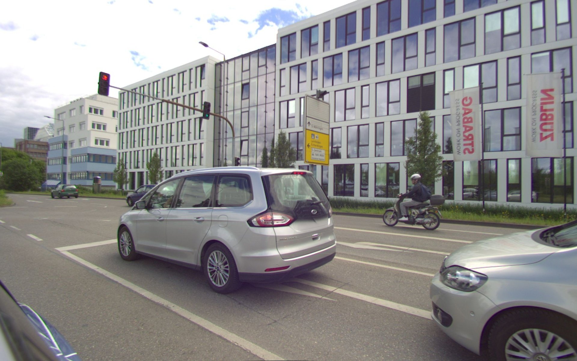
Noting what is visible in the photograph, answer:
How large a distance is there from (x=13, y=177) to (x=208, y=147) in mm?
39548

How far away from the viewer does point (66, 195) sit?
3034cm

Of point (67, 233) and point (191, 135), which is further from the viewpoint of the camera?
point (191, 135)

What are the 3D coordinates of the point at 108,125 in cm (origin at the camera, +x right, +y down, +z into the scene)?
(-4062, -1216, 6928)

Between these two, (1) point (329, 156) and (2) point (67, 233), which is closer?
(2) point (67, 233)

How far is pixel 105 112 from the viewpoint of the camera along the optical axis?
231 feet

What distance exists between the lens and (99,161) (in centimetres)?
6549

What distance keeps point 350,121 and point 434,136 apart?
1003 centimetres

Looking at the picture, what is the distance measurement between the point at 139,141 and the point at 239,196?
52.2 metres

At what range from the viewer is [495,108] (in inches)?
849

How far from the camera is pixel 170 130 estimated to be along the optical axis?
44.9m

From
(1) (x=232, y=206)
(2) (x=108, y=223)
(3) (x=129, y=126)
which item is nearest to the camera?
(1) (x=232, y=206)

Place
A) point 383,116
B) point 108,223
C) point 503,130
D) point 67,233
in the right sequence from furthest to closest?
1. point 383,116
2. point 503,130
3. point 108,223
4. point 67,233

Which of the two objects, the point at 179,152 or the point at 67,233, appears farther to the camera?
the point at 179,152

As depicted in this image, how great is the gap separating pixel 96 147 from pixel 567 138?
75.2m

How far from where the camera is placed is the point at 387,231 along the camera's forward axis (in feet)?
28.9

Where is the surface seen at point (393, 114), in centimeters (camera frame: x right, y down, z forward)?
(945, -541, 2583)

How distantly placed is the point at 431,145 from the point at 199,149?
3046cm

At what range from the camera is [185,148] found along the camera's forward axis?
140ft

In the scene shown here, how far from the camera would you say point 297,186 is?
4128mm

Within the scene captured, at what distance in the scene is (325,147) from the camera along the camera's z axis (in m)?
16.7

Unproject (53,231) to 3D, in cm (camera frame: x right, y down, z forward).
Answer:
(-728, 159, 949)

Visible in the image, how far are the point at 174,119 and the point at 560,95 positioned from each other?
140ft
